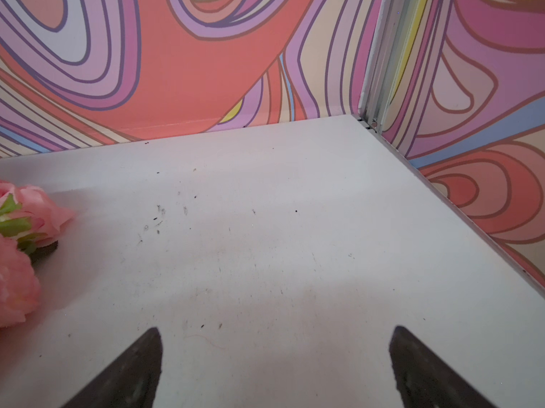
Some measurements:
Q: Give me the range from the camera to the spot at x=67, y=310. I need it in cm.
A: 18.7 cm
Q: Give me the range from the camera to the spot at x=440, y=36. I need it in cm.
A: 29.5 cm
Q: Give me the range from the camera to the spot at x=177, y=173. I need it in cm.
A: 31.1 cm
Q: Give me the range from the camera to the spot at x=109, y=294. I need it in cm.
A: 19.5 cm
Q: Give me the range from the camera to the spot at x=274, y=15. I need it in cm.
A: 34.2 cm
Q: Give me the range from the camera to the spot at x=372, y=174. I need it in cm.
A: 30.3 cm
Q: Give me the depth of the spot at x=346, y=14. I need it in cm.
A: 35.6 cm
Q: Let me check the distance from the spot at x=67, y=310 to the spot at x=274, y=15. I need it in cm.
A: 39.5 cm
